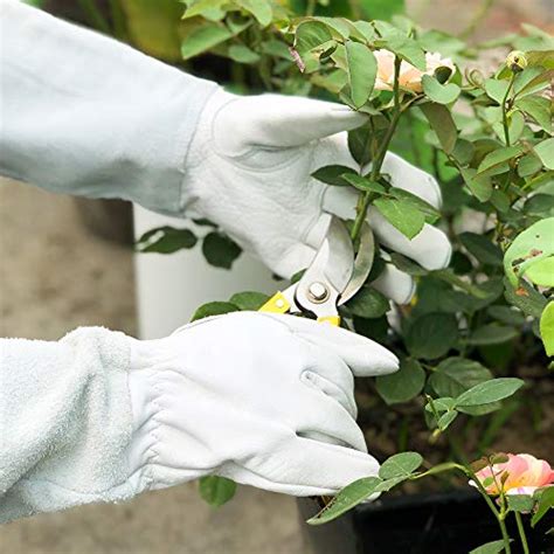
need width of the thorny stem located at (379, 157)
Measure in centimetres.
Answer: I'd put it at 0.6 centimetres.
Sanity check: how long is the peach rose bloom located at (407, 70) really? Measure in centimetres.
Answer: I'd put the peach rose bloom located at (407, 70) at 5.0 centimetres.
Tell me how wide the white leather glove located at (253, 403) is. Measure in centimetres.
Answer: About 11.0 centimetres, judging by the image.
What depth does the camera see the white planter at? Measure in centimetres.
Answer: I'd estimate 169.3 centimetres.
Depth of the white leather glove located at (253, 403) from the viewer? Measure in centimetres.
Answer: About 111.3 centimetres from the camera.
